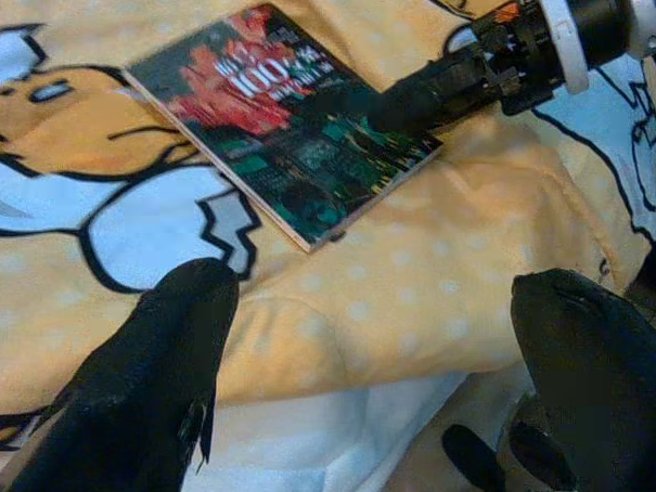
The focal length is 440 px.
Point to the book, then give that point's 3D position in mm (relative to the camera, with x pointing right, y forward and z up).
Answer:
(279, 120), at (-34, 307, 86)

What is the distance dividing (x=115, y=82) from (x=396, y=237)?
22.9 centimetres

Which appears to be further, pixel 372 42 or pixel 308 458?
pixel 372 42

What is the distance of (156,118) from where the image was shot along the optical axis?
31.0cm

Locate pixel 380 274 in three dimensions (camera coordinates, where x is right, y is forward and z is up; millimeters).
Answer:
(29, 248, -16)

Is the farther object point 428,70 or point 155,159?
point 155,159

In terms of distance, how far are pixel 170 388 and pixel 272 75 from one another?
300mm

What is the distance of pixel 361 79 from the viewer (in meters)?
0.33

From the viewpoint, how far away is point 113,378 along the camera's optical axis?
0.201ft

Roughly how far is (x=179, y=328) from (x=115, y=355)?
0.033 feet

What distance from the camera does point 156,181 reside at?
275 millimetres

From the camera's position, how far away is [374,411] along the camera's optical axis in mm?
263

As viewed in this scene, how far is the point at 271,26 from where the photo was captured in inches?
13.93

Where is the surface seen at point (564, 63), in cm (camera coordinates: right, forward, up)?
(11.8, 21.9, 9.1)

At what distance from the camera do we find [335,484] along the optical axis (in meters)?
0.26

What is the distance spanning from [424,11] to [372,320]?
0.26 m

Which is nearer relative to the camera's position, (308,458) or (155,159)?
(308,458)

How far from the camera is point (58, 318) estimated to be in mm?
207
